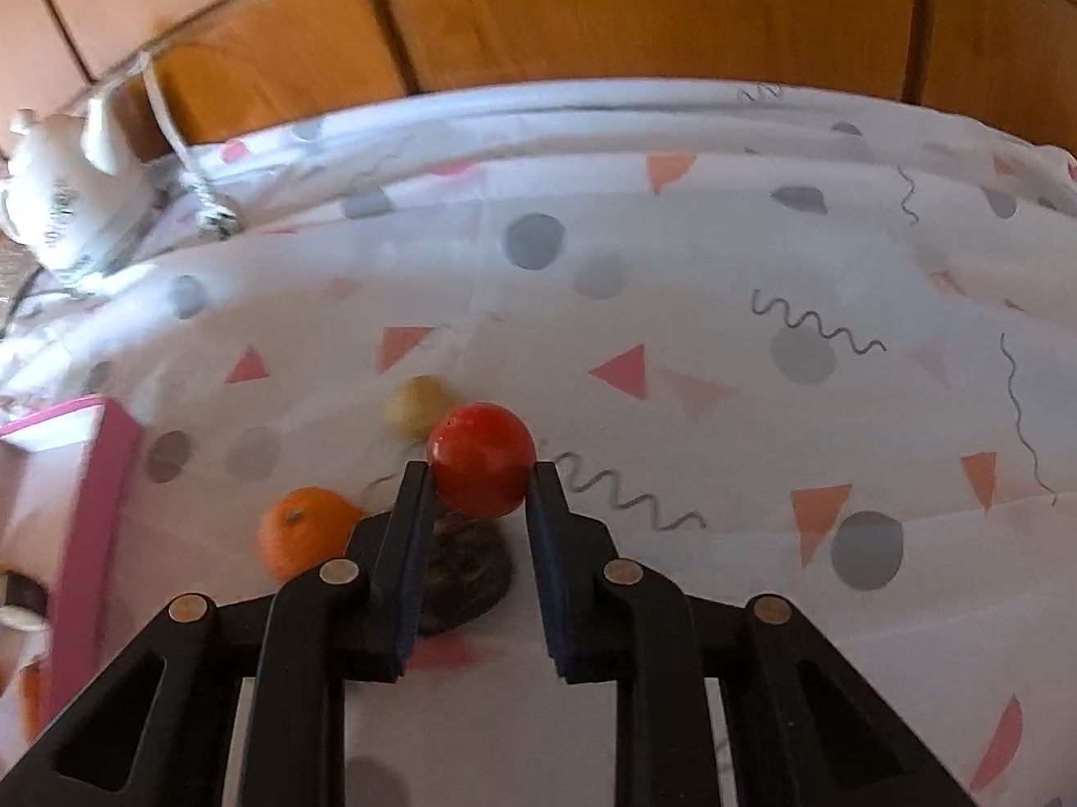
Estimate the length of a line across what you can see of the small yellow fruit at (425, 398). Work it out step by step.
Physical span ≈ 2.9 cm
Endpoints: (395, 433), (442, 380)
Apparent span = sqrt((442 - 395)^2 + (433 - 380)^2) = 71 px
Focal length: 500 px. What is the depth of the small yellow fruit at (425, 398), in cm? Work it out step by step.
Distance = focal length * physical span / apparent span = 500 * 2.9 / 71 = 20.4 cm
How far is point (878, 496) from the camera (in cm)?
13.1
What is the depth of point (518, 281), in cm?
23.7
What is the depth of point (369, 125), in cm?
35.2
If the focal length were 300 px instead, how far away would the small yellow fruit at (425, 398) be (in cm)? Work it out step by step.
Distance = focal length * physical span / apparent span = 300 * 2.9 / 71 = 12.3 cm
